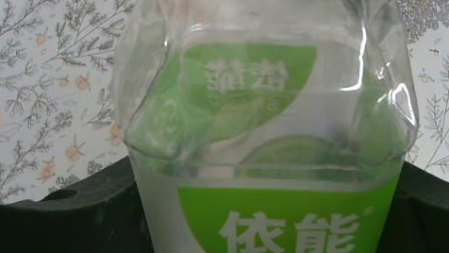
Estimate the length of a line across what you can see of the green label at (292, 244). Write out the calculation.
True span ≈ 2.6 cm
Edges: (202, 248), (377, 241)
Span in pixels = √((377 − 202)² + (248 − 241)²) = 175 px
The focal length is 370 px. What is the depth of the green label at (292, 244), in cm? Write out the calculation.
Distance = focal length × true span ÷ span in pixels = 370 × 2.6 ÷ 175 = 5.5 cm
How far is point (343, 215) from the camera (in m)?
0.051
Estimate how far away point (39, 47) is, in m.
0.381
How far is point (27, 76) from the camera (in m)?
0.374
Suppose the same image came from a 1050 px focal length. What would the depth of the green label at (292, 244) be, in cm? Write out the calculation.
Distance = focal length × true span ÷ span in pixels = 1050 × 2.6 ÷ 175 = 15.6 cm
